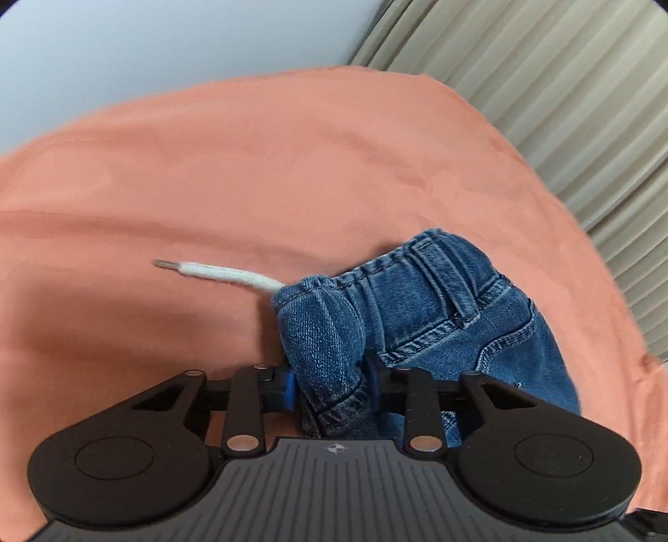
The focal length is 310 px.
The surface at (x=567, y=196) appears at a camera distance of one hundred six centimetres.
The surface at (x=385, y=41) lies at a distance from the surface at (x=567, y=196) of about one hundred two centimetres.
The surface at (x=334, y=330) sits twelve centimetres from the camera.
Ranking the surface at (x=197, y=44) and the surface at (x=518, y=315) by depth, the farther comes out as the surface at (x=197, y=44).
Along the camera's viewing axis, the surface at (x=527, y=91) is ninety centimetres out.
A string stretched from the surface at (x=197, y=44) to the surface at (x=527, y=91) would measure one hundred seventeen centimetres.
